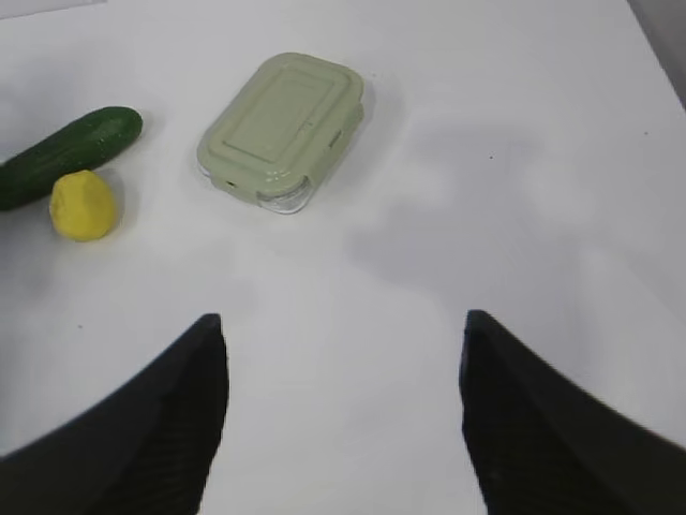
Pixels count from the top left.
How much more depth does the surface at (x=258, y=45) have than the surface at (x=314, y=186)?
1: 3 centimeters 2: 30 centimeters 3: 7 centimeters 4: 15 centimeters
4: 15 centimeters
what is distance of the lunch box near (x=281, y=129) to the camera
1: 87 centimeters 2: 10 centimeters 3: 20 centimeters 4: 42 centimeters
4: 42 centimeters
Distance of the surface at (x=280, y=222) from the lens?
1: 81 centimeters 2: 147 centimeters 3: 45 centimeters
3: 45 centimeters
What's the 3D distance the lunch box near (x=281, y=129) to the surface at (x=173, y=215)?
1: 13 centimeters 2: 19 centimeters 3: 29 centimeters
1: 13 centimeters
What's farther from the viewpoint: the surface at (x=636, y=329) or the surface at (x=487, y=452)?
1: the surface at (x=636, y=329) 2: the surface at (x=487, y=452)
1: the surface at (x=636, y=329)
